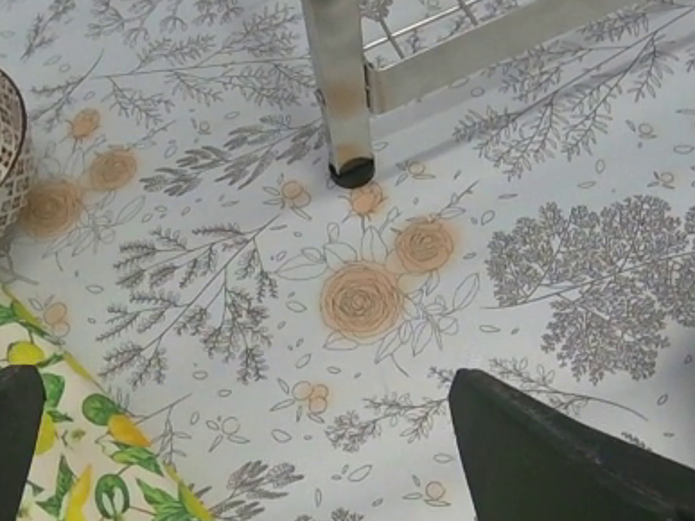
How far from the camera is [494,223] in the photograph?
0.351 m

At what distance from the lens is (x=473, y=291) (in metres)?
0.337

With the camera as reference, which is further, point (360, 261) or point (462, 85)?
point (462, 85)

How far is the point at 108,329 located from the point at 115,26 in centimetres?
20.2

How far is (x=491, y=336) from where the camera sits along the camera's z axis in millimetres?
327

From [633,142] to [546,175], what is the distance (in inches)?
1.74

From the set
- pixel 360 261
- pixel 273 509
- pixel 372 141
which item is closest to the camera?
pixel 273 509

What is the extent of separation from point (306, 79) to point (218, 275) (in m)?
0.125

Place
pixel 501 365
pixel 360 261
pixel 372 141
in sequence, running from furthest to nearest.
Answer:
pixel 372 141 → pixel 360 261 → pixel 501 365

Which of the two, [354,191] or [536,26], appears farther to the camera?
[354,191]

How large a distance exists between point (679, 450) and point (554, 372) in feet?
0.184

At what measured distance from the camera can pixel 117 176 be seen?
1.254ft

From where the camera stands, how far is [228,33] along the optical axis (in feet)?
1.375

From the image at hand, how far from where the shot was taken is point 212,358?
0.333 meters

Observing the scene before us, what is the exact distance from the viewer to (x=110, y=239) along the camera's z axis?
365 millimetres

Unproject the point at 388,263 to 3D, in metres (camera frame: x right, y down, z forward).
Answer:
(0.019, 0.002, 0.347)

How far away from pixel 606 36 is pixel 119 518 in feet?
1.118

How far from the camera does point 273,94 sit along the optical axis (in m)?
0.397

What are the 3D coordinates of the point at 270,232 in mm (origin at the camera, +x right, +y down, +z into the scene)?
(-40, -14, 359)

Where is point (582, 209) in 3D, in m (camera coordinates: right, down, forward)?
(0.110, -0.024, 0.351)

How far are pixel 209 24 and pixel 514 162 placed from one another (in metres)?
0.198

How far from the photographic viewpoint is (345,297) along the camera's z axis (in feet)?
1.118

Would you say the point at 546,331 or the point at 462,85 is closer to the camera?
the point at 546,331
